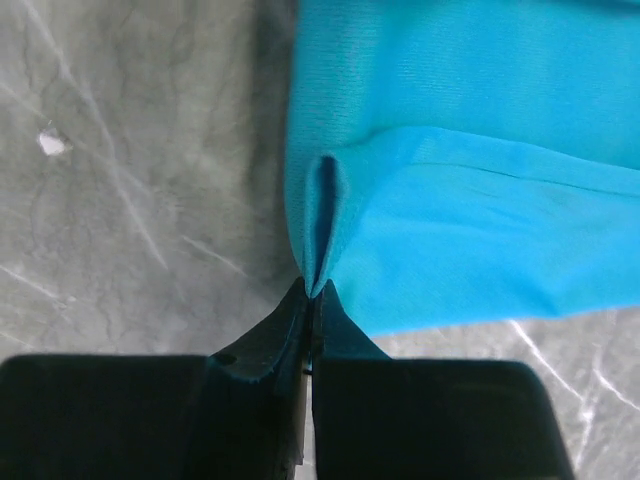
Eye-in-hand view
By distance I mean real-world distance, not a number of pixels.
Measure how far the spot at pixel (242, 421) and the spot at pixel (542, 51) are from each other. 161 mm
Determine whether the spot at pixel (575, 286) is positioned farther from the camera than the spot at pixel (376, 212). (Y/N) Y
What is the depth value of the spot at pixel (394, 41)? 131 mm
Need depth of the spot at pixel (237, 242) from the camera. 152 mm
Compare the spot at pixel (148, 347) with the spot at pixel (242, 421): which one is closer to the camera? the spot at pixel (242, 421)
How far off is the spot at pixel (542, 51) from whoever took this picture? 145 mm
